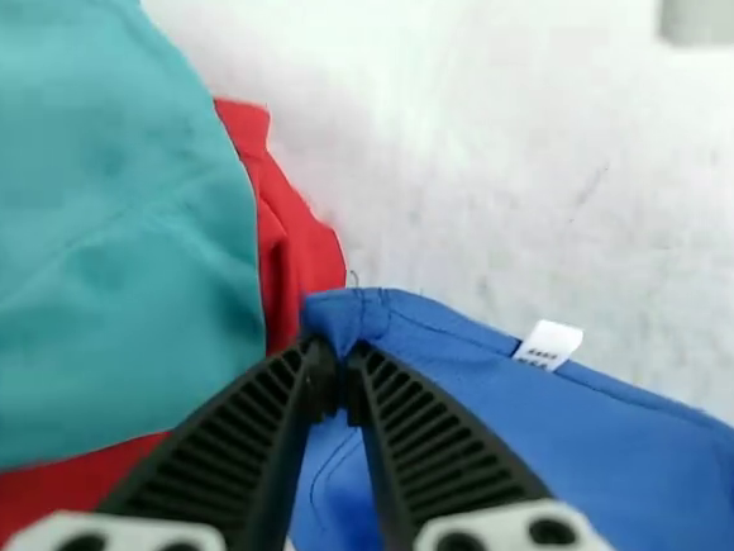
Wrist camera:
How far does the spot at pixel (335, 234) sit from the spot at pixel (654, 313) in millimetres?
142 mm.
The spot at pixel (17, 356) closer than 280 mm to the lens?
Yes.
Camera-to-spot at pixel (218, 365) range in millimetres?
202 mm.
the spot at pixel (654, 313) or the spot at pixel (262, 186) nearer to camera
The spot at pixel (262, 186).
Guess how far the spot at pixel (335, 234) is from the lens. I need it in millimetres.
238 mm.
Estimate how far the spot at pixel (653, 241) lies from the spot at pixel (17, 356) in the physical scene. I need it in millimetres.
234 mm.
